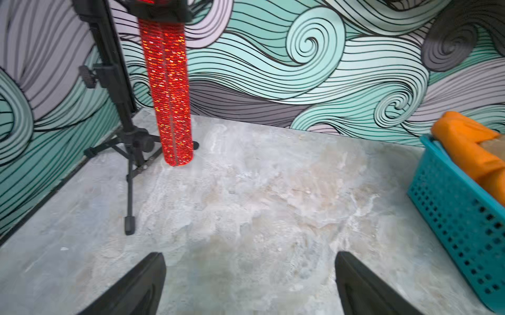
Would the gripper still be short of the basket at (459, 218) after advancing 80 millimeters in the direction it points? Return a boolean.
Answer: True
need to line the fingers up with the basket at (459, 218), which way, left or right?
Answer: Right
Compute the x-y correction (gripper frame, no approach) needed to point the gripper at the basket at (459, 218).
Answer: Right 299 millimeters and down 96 millimeters
